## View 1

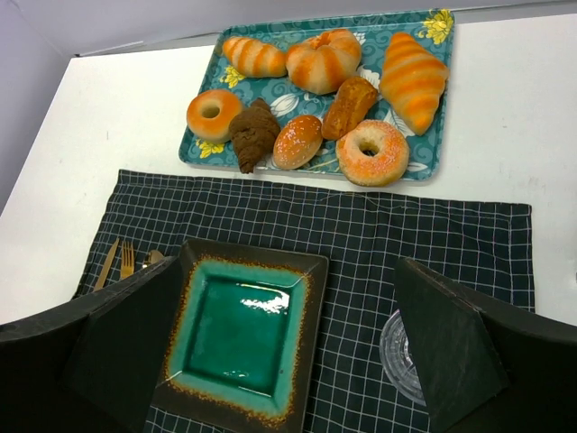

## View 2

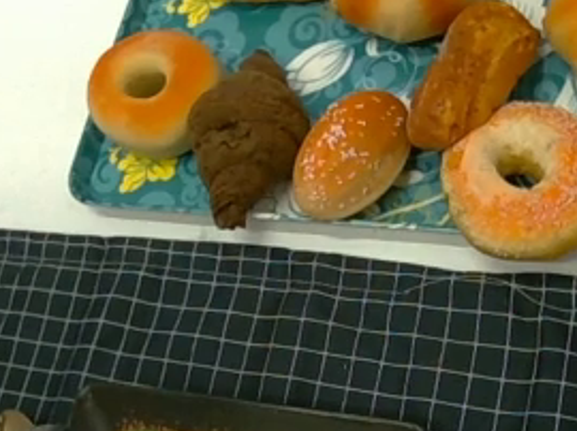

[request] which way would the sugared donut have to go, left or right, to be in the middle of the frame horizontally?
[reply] Left.
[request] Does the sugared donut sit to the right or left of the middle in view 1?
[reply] Right.
